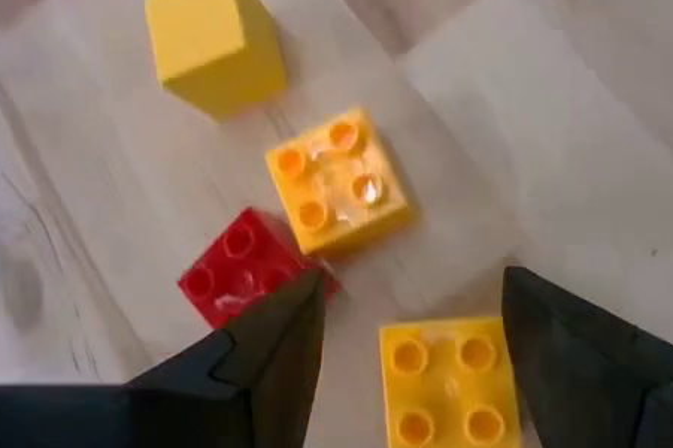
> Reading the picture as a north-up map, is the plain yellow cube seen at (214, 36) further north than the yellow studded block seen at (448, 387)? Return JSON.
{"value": "yes"}
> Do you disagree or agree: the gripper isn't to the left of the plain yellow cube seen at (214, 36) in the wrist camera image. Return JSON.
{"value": "agree"}
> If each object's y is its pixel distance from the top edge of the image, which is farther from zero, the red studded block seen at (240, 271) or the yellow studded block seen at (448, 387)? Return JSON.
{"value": "the yellow studded block"}
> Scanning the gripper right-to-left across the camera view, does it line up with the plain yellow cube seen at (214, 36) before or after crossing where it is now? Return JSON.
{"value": "after"}
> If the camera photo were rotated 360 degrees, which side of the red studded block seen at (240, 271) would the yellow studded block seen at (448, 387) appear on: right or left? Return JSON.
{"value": "right"}
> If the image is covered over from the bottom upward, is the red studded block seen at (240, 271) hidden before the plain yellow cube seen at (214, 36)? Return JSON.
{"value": "yes"}
